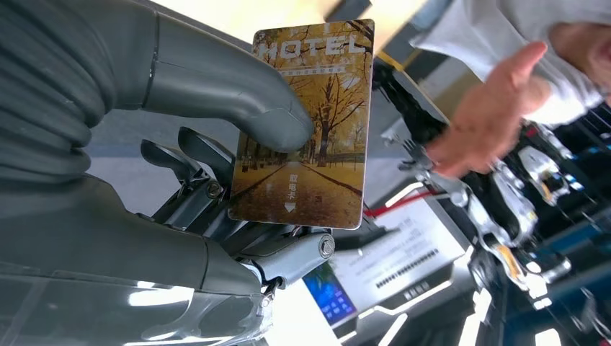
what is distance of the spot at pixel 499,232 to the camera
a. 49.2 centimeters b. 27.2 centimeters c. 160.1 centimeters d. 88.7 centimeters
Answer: c.
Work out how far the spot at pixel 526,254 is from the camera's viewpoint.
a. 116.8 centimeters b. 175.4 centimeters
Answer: b.
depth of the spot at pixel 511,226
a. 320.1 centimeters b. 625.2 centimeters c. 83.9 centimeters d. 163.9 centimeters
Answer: d.
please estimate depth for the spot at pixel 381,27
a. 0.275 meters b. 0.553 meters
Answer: b.
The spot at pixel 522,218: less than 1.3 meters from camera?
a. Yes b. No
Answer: b.
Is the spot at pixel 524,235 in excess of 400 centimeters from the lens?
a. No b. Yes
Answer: a.
